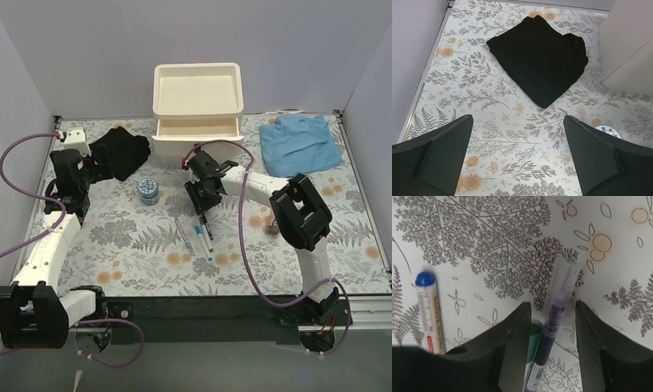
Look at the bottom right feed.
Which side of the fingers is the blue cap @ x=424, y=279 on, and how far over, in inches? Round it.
left by 3 inches
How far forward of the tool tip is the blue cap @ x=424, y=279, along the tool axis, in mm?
around 12 millimetres
